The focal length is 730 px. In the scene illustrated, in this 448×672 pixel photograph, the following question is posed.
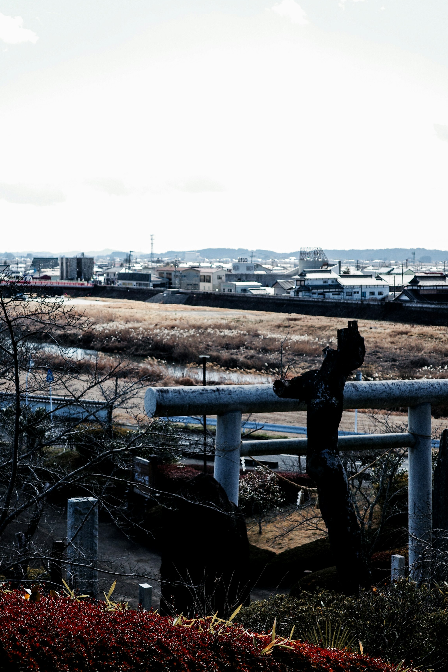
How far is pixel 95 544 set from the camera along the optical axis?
7.32 metres

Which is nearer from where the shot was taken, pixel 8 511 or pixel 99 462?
pixel 8 511

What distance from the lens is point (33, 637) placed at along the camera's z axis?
10.6 feet

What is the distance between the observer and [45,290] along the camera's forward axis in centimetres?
1197

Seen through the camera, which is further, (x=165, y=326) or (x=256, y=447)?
(x=165, y=326)

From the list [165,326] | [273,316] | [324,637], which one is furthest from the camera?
[273,316]

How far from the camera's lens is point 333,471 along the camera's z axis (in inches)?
244

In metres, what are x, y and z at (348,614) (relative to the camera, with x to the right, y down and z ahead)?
(0.92, 2.07, 5.45)

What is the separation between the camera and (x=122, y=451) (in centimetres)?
677

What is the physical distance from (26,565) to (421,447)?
5.04 meters

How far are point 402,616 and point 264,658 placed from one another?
6.88 feet

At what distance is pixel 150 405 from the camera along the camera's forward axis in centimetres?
751

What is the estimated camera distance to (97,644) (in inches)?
131

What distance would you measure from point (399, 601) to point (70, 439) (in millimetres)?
5791

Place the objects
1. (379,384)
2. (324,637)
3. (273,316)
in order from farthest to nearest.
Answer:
1. (273,316)
2. (379,384)
3. (324,637)

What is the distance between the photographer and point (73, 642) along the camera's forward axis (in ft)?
10.8

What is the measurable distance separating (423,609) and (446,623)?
0.29 meters

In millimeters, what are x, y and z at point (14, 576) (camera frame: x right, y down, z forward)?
(-1986, 2286, 6766)

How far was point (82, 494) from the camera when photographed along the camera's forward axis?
16642 millimetres

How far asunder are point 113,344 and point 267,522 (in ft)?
119

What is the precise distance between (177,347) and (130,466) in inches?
1651

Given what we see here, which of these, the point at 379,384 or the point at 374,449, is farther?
the point at 374,449

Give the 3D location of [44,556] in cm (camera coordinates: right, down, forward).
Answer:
(-157, 193, 628)
